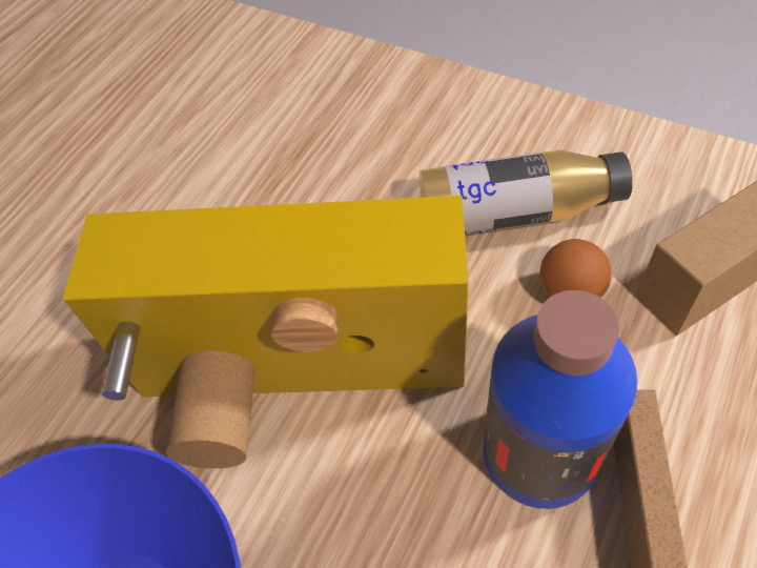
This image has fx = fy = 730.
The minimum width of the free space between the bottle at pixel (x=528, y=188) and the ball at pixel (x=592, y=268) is 2 cm.
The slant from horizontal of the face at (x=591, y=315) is 0°.
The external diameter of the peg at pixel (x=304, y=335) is 3 cm.
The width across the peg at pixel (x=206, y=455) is 4 cm.
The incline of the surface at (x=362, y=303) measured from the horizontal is 90°.
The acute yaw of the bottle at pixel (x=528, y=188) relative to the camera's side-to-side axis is 7°.
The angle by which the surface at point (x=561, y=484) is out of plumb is 0°.
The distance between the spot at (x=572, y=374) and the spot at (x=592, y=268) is 14 cm.
